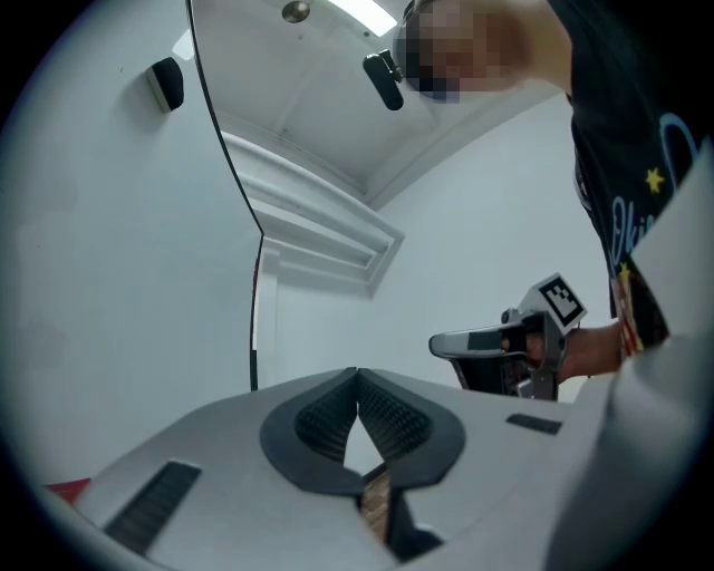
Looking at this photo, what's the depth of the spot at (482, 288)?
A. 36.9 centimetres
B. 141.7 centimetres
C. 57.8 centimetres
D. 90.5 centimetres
D

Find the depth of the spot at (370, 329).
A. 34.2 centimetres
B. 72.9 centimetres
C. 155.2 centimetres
C

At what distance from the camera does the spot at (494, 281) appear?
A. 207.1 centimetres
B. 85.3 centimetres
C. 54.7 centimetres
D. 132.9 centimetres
B

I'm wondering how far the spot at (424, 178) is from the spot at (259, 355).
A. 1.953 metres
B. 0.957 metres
A

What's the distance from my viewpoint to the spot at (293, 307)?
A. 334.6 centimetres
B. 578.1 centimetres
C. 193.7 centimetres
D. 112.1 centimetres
D

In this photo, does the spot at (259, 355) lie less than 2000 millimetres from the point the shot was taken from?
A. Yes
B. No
A

